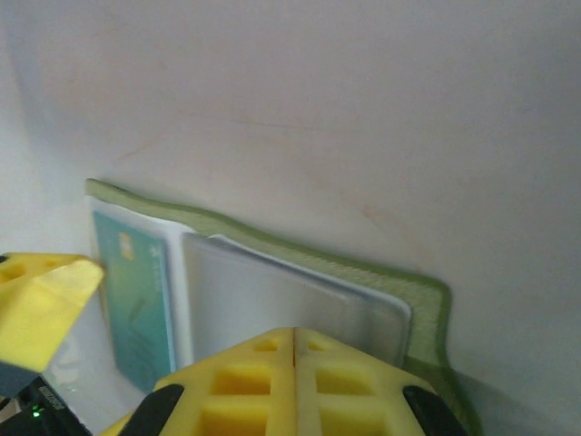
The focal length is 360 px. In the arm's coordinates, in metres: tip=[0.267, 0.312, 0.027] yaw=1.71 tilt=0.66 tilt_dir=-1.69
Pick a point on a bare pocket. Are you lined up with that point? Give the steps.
Bare pocket: pixel (281, 295)
Where the gripper would land if lowered straight down: (319, 323)
Error right in the image ≈ -0.013 m
Error up in the image ≈ 0.005 m
Image right, in the arm's axes = (cos(yaw), sin(yaw)) = (cos(1.71), sin(1.71)) = (-0.139, 0.990)
Image up, in the arm's axes = (-sin(yaw), cos(yaw)) = (-0.990, -0.139)
Move = error right × image right + error up × image up = -0.013 × (-0.139, 0.990) + 0.005 × (-0.990, -0.139) = (-0.003, -0.014) m
Target = tip + move = (0.267, 0.312) + (-0.003, -0.014) = (0.264, 0.298) m
Length of the move = √((-0.003)² + (-0.014)²) = 0.014 m
Lined up (within 0.02 m)? 0.014 < 0.02, so yes
